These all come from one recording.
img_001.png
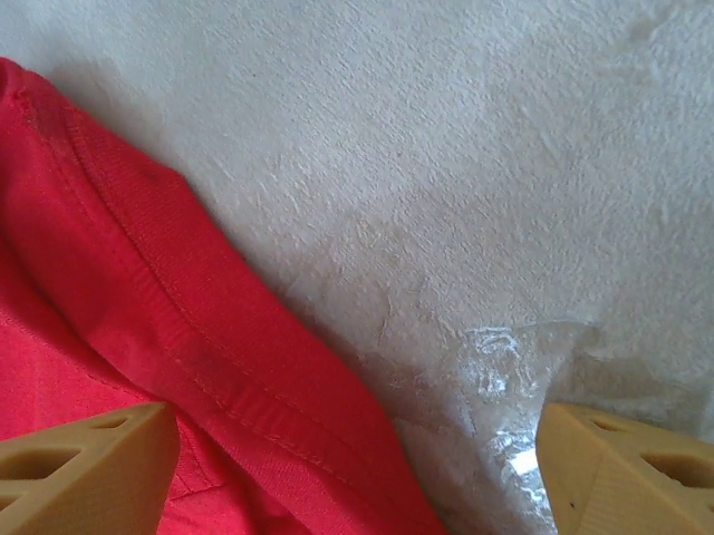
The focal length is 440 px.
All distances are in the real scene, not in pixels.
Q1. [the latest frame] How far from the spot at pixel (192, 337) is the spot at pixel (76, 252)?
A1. Around 39 mm

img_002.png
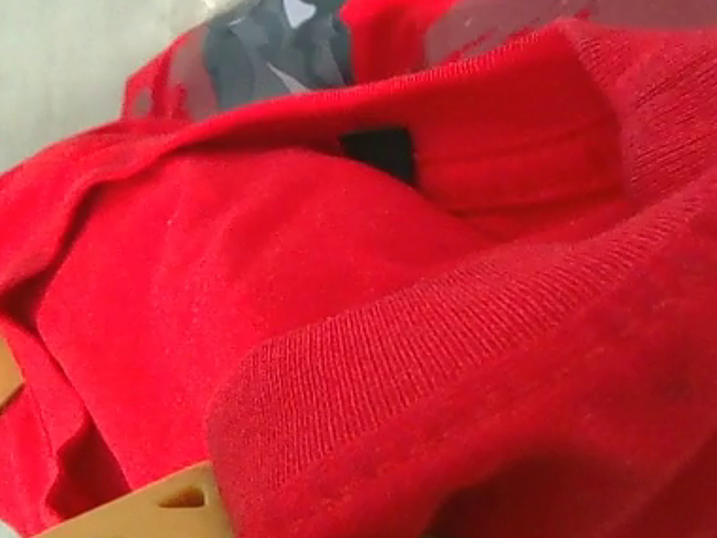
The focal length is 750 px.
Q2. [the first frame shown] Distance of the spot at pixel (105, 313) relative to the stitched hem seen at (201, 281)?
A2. Around 28 mm

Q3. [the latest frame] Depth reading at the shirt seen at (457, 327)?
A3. Around 66 mm

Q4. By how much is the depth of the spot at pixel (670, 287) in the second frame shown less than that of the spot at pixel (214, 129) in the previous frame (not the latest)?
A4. 29 mm

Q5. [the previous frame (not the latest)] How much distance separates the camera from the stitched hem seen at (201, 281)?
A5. Around 99 mm

